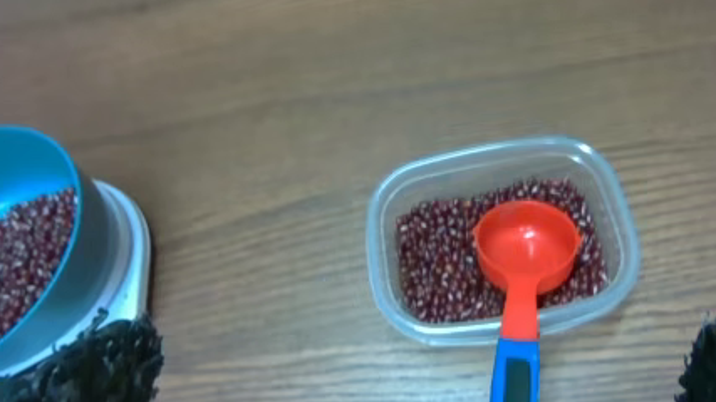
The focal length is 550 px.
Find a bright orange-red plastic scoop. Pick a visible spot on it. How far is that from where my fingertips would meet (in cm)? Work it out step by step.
Where the fingertips would meet: pixel (427, 351), depth: about 9.5 cm
Bright orange-red plastic scoop: pixel (527, 237), depth: about 36.7 cm
Forward = object depth - fingertip depth = 36.7 - 9.5 = 27.2 cm
Right of the fingertips: about 6.7 cm
Down from the fingertips: about 2.3 cm
Total distance = sqrt(forward^2 + right^2 + down^2) = sqrt(27.2^2 + 6.7^2 + 2.3^2) = 28.1 cm
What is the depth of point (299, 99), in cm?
48.3
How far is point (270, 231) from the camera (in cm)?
42.5
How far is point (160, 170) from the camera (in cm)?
46.6
